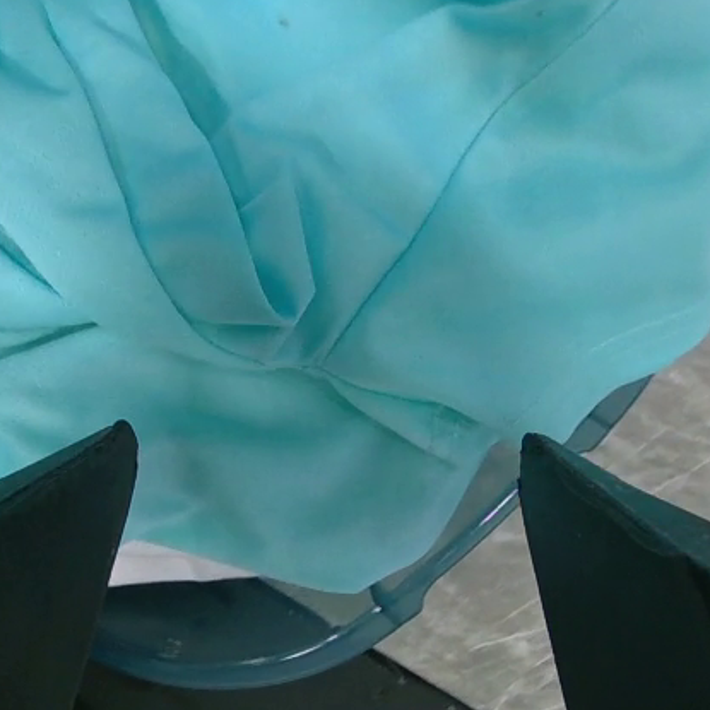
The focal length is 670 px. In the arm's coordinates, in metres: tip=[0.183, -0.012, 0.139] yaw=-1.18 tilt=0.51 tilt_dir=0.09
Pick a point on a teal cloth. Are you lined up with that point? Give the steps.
Teal cloth: at (341, 219)
Spot straight below the gripper: (311, 387)
Error right in the picture ~ 0.008 m
Error up in the picture ~ 0.044 m
Picture right, in the arm's axes = (cos(yaw), sin(yaw)) = (cos(-1.18), sin(-1.18)) = (0.381, -0.925)
Picture up, in the arm's axes = (-sin(yaw), cos(yaw)) = (0.925, 0.381)
Move = error right * picture right + error up * picture up = 0.008 * (0.381, -0.925) + 0.044 * (0.925, 0.381) = (0.044, 0.009) m
Goal = tip + move = (0.183, -0.012) + (0.044, 0.009) = (0.227, -0.003) m
Distance to move = sqrt(0.044**2 + 0.009**2) = 0.045 m
Lined up (within 0.02 m)? 0.045 >= 0.02, so no
